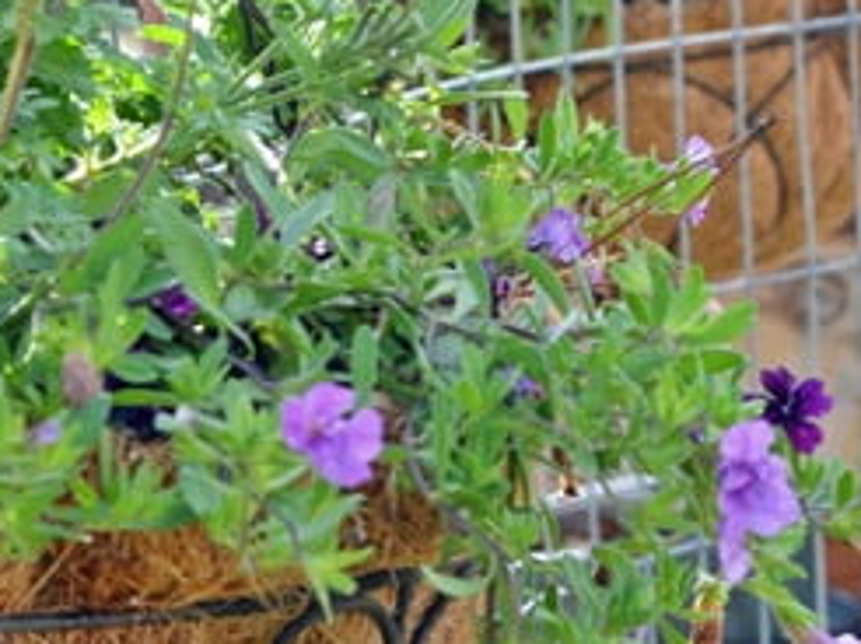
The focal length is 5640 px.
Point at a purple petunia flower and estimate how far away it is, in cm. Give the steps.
Pixel: (750, 495)
Opposite edges: (743, 579), (757, 418)
Apparent size = sqrt((757 - 743)**2 + (579 - 418)**2) = 162 px
Physical size ~ 4.0 cm
Distance from the camera = focal length * physical size / apparent size = 5640 * 4.0 / 162 = 139.3 cm
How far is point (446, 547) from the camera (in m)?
1.42
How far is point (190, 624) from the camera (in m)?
1.39
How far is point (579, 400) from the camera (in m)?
1.40
